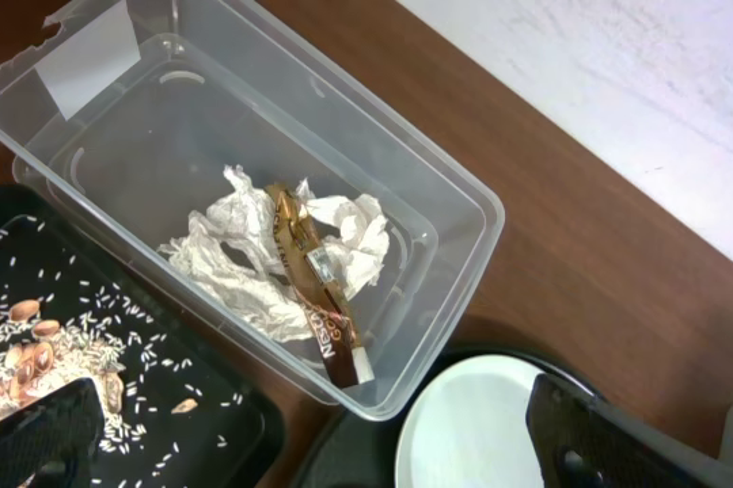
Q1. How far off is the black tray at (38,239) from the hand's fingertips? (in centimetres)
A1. 31.8 centimetres

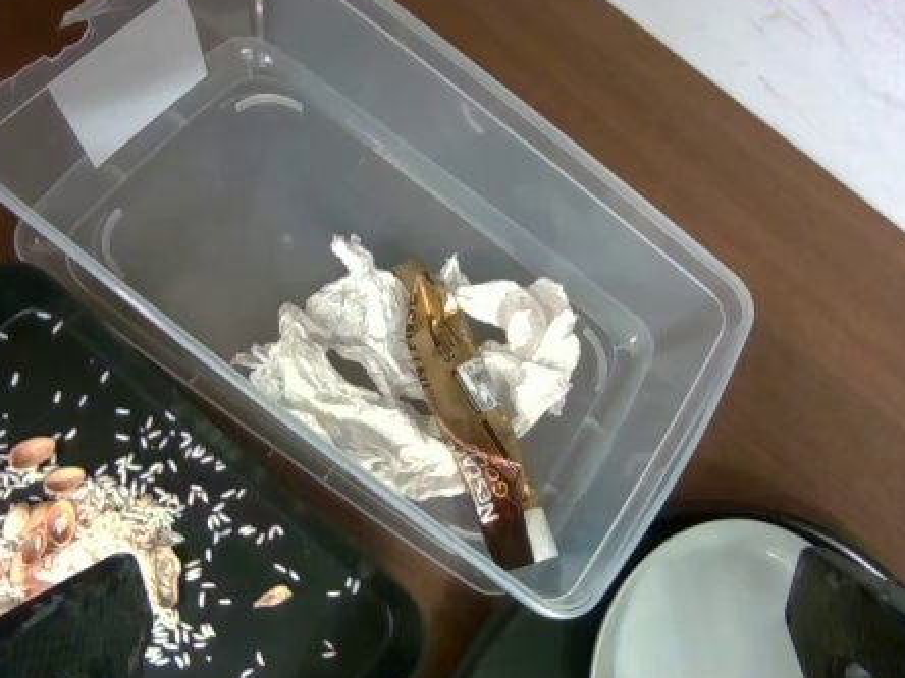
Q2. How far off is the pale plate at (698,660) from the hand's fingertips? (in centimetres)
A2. 33.1 centimetres

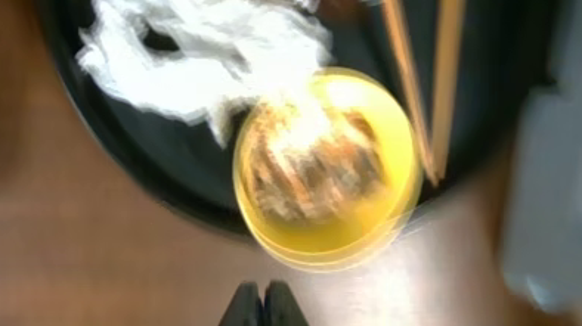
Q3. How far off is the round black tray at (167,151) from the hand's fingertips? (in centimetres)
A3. 22.1 centimetres

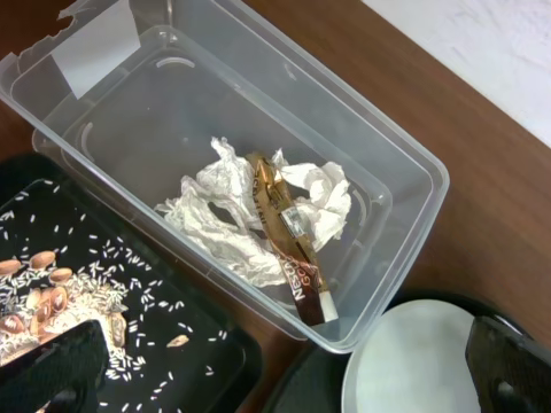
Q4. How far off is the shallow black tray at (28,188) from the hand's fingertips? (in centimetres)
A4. 33.2 centimetres

